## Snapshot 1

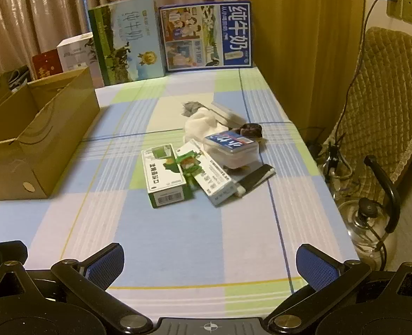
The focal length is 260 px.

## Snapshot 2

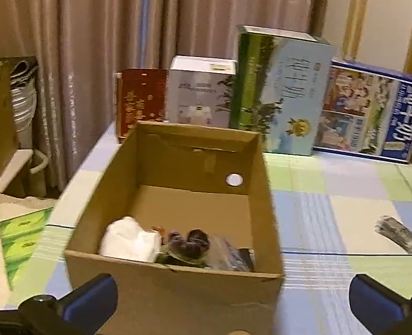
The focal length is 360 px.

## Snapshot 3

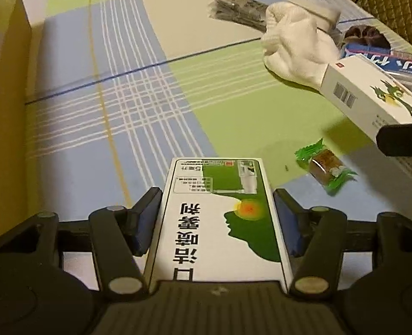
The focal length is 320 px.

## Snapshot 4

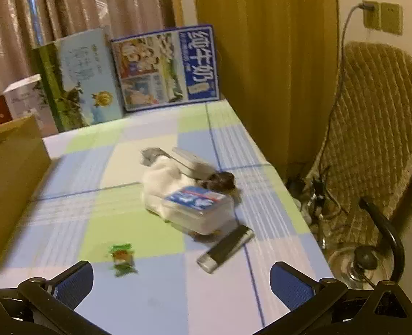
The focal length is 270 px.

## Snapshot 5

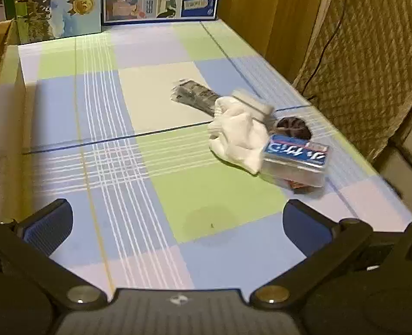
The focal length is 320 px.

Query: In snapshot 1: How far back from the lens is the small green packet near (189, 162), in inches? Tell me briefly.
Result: 15.5 in, roughly.
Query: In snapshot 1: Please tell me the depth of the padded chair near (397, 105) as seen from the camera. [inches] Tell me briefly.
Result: It's about 24.6 in away.
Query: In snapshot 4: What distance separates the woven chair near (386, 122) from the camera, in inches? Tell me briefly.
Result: Its depth is about 24.2 in.
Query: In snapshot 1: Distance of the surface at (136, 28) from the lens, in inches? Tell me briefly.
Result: That's 27.4 in.
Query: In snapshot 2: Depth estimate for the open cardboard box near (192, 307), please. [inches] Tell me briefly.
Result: 13.0 in or so.
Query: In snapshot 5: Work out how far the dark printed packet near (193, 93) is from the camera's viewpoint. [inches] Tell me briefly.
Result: That's 18.9 in.
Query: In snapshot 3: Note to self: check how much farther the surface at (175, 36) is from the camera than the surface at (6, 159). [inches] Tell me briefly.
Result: The surface at (175, 36) is farther by 5.5 in.
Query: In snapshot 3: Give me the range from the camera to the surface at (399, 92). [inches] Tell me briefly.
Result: Roughly 6.9 in from the viewpoint.
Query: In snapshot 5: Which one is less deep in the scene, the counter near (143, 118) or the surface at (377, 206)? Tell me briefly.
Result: The surface at (377, 206) is nearer the lens.
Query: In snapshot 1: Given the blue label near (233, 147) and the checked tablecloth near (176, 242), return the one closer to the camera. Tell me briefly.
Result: The checked tablecloth is nearer.
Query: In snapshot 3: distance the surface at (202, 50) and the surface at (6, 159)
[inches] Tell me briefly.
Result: 9.0 in or so.
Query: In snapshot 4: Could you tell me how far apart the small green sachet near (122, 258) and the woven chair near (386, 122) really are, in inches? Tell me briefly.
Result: Somewhere around 28.1 in.
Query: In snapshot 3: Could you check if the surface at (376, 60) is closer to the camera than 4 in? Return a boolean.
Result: false
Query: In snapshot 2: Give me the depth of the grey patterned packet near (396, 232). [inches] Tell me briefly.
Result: Roughly 21.9 in.
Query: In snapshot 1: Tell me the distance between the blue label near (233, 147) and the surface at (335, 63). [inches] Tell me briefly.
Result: I'd say 32.1 in.
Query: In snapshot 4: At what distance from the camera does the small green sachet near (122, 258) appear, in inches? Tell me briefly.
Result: Maybe 12.1 in.
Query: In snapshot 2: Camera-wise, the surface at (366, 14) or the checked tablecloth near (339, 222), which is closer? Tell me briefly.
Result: The checked tablecloth near (339, 222), it seems.
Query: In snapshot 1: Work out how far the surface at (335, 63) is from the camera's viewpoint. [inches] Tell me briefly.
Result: 35.9 in.
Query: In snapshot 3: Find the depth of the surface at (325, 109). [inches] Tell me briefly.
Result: The depth is 10.9 in.
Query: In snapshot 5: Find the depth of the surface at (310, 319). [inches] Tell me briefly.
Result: 2.2 in, roughly.
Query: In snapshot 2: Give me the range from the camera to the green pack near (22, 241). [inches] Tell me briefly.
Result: 29.3 in.
